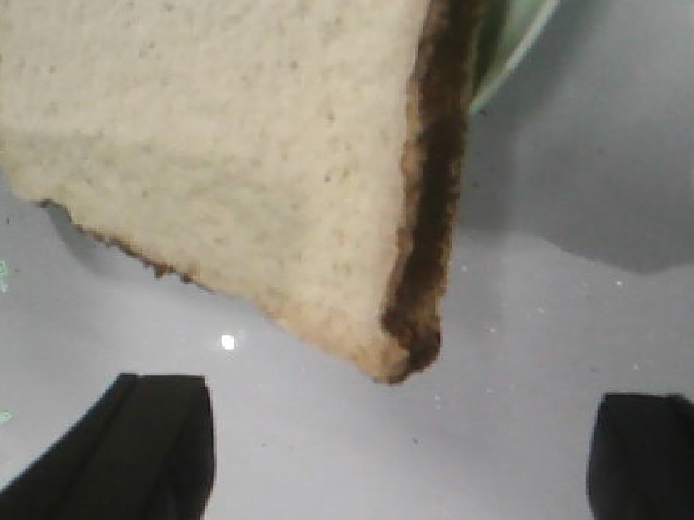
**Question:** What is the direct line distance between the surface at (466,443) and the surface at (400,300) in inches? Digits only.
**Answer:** 3.3

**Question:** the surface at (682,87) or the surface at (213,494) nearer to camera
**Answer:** surface at (682,87)

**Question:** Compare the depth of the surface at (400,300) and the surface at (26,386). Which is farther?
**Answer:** surface at (26,386)

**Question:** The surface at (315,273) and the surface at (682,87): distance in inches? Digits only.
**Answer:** 2.9

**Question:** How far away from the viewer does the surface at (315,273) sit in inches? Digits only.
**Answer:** 5.8

